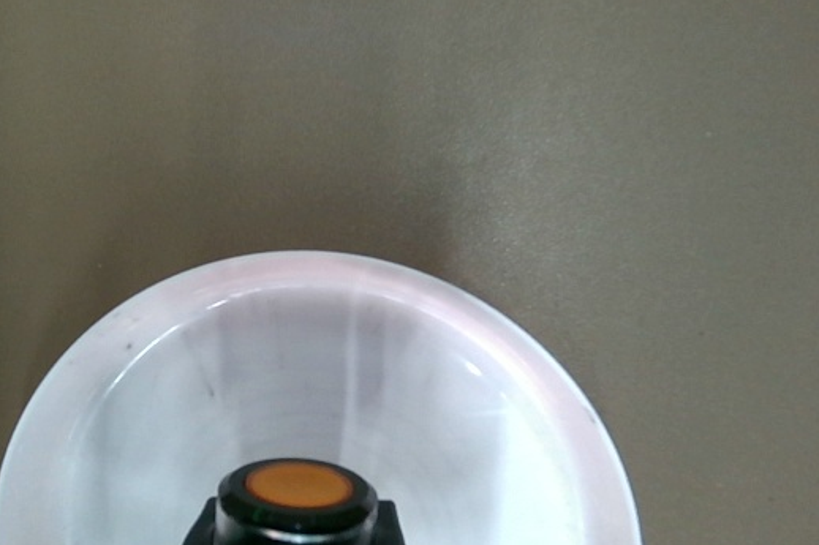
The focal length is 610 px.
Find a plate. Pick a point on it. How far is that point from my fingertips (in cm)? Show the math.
Where the fingertips would meet: pixel (305, 538), depth ≈ 16.4 cm
Plate: pixel (361, 364), depth ≈ 17.8 cm
Forward = object depth - fingertip depth = 17.8 - 16.4 = 1.4 cm
Right of the fingertips ≈ 1.5 cm
Down from the fingertips ≈ -4.6 cm
Straight-line distance = √(forward² + right² + down²) = √(1.4² + 1.5² + (-4.6)²) = 5.0 cm
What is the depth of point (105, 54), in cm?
17.7
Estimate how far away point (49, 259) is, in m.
0.185
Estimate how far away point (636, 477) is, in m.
0.184
